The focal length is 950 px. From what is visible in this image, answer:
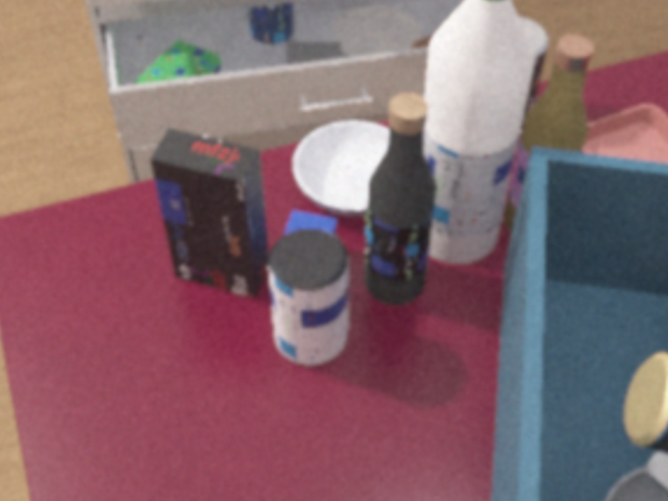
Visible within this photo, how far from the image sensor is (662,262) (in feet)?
2.874

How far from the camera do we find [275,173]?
1.017 m

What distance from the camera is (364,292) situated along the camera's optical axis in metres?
0.921

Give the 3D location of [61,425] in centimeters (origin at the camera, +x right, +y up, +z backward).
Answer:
(-23.0, -14.8, -83.7)

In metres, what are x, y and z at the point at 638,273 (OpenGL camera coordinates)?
(0.292, -0.022, -0.895)

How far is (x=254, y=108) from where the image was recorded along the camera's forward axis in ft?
5.601

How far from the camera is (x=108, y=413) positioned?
84.3 cm

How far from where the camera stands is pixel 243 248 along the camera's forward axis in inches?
33.87

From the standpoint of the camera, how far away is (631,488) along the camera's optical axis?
766 mm

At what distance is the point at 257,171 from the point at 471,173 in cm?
18.8

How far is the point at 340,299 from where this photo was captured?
81.1cm

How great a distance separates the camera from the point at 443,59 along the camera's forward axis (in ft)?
2.524

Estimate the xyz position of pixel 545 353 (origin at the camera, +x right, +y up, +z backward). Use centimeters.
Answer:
(19.6, -9.5, -87.4)
